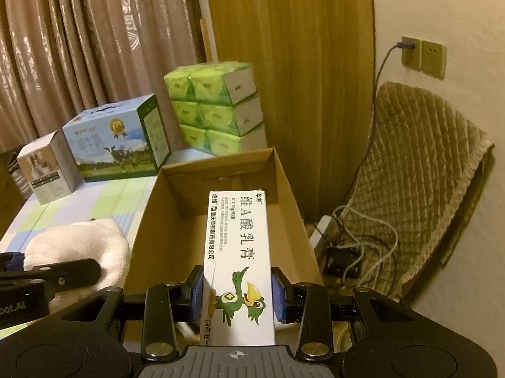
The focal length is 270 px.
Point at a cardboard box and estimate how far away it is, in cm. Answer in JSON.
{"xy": [46, 162], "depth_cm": 62.4}
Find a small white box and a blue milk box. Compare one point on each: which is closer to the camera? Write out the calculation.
Small white box: pixel (236, 297), depth ≈ 12.4 cm
Blue milk box: pixel (113, 140), depth ≈ 64.0 cm
Depths: 12.4 < 64.0
Answer: small white box
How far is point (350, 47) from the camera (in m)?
0.646
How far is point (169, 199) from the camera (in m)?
0.489
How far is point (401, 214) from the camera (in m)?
0.624
